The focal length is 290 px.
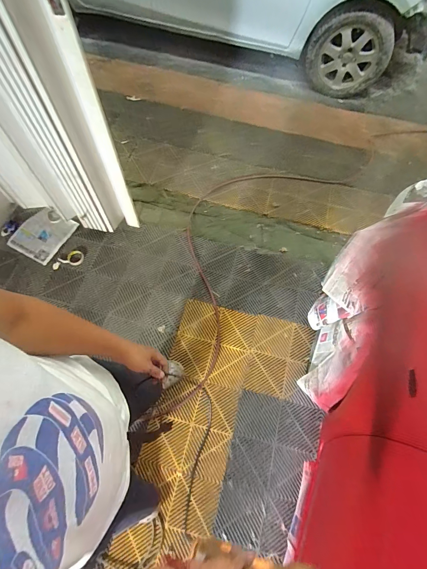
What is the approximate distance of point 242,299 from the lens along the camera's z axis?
1.597 metres

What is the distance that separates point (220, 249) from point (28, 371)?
1447 millimetres

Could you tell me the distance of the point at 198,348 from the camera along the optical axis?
149.9cm

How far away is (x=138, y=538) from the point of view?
116.0 centimetres

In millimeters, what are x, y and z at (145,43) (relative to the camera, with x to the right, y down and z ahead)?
(-514, -1823, 2192)

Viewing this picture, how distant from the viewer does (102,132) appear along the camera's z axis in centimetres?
106.7

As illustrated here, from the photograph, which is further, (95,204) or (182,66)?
(182,66)

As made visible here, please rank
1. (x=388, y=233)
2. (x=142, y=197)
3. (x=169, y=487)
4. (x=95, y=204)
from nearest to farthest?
(x=388, y=233), (x=169, y=487), (x=95, y=204), (x=142, y=197)

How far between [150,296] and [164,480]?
85.9cm

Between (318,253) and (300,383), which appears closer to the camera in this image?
(300,383)

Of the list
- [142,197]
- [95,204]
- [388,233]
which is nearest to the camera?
[388,233]

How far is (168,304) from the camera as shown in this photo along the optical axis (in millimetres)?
1568

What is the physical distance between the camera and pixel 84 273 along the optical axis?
1605 mm

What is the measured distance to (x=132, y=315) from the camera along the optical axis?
1.534 meters

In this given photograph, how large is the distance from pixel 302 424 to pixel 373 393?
0.594 metres

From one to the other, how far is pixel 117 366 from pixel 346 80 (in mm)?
2606

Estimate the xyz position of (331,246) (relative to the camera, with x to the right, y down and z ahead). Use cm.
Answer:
(72.2, -23.4, 176.4)

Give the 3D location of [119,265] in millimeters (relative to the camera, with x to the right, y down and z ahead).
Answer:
(-534, -109, 1639)

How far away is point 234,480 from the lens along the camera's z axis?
127.9cm

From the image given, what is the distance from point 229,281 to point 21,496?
1.415 m

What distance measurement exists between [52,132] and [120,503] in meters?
1.184

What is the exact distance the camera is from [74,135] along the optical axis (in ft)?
3.485

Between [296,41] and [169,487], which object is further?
[296,41]
